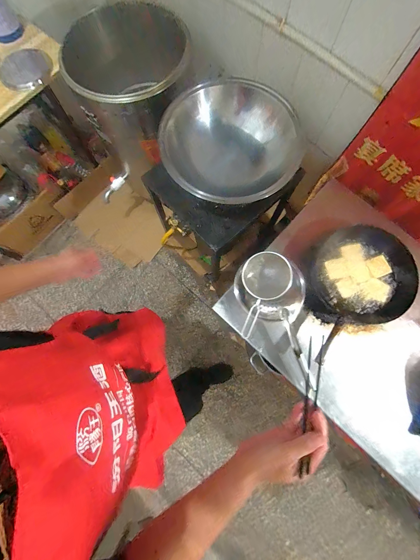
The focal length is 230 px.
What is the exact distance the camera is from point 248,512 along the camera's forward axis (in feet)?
4.529

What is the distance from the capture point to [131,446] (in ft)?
1.384

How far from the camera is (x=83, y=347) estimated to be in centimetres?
42.8

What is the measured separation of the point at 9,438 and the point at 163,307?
1.384 m

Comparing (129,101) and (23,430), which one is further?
(129,101)

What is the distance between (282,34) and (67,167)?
133.9 cm

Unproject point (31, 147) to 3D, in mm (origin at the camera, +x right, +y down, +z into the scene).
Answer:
(-1041, -771, 1363)

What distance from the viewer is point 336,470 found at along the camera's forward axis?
1370 millimetres

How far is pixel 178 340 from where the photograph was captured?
1.528 metres

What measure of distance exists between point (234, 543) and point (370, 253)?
5.744ft

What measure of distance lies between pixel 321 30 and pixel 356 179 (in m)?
0.543

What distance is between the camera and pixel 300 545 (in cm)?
134.1

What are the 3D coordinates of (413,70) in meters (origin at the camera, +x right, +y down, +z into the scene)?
(0.569, -0.586, 0.654)

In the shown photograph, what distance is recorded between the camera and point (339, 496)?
1350 mm

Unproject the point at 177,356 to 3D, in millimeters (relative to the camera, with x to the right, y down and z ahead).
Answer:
(-210, 492, 1499)

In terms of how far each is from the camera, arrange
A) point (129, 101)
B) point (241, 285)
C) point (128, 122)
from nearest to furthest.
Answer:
1. point (241, 285)
2. point (129, 101)
3. point (128, 122)

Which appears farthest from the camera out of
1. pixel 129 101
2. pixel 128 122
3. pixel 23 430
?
pixel 128 122

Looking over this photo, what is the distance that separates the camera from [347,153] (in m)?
0.952

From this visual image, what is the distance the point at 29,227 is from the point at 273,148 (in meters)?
1.656

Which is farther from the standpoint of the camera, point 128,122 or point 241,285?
point 128,122

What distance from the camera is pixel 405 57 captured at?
659 mm

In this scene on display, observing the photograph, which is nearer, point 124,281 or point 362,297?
point 362,297

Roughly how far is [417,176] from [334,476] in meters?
1.609
